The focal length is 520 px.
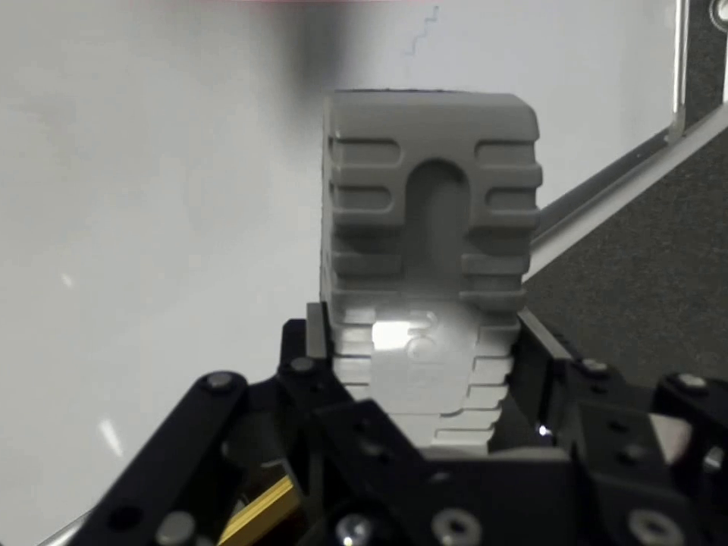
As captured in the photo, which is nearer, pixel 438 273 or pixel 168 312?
pixel 438 273

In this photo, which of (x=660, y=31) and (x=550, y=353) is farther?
(x=660, y=31)

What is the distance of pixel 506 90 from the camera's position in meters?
0.521

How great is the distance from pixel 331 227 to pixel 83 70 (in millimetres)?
257

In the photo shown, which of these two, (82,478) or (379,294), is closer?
(379,294)

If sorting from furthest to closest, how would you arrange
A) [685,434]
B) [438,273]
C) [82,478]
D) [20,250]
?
[82,478]
[20,250]
[438,273]
[685,434]

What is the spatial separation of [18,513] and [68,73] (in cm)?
31.2

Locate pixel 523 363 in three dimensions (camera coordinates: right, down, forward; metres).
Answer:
(0.046, 0.026, 0.157)

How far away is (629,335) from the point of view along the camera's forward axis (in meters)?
1.572

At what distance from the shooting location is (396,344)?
0.498 ft

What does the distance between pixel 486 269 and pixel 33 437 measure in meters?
0.356

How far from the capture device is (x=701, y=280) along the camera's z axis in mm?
1558

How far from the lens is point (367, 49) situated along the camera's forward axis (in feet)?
1.361

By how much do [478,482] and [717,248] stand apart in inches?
68.00

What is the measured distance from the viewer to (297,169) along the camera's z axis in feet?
1.343

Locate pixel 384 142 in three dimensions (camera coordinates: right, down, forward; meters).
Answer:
(0.005, -0.034, 0.135)

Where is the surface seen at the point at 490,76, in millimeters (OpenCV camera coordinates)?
(117, -185, 502)

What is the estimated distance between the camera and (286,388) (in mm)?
116

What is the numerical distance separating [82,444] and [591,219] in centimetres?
57.1

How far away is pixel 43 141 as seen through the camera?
0.987 ft

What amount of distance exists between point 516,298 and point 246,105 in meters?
0.284

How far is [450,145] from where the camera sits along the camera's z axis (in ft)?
0.446

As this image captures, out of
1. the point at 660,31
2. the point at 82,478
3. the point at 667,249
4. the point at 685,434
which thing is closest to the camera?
the point at 685,434
